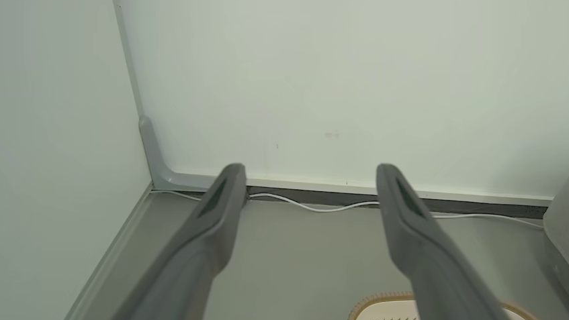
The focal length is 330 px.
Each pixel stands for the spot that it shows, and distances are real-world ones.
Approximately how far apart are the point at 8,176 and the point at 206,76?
35.1 cm

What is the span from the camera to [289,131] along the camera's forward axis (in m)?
0.68

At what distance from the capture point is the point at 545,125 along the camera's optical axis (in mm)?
640

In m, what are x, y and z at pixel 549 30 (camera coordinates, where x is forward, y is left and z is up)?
(0.536, -0.462, 0.227)

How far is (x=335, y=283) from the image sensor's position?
60.0cm

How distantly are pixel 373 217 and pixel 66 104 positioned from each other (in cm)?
61.3

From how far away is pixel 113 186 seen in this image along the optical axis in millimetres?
570

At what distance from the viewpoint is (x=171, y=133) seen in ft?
2.28

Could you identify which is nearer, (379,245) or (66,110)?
(66,110)

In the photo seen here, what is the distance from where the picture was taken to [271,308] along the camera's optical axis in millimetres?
557

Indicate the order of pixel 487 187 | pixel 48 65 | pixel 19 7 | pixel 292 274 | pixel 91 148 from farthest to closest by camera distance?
1. pixel 487 187
2. pixel 292 274
3. pixel 91 148
4. pixel 48 65
5. pixel 19 7

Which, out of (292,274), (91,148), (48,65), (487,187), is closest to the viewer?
(48,65)

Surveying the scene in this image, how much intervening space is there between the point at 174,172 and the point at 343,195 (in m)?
0.39

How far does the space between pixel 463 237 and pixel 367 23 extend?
0.50 m

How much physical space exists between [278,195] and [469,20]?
51.2cm

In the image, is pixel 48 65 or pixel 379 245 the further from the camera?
pixel 379 245

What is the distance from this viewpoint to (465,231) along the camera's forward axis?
2.362 ft

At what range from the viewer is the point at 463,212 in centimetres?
76.3

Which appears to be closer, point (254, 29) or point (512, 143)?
point (254, 29)

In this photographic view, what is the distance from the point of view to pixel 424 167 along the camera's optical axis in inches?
28.13

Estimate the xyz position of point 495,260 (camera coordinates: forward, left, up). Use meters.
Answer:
(0.653, -0.437, -0.210)

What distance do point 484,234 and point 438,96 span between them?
0.34 metres

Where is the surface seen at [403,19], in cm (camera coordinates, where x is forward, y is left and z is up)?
(54.6, -20.3, 24.0)
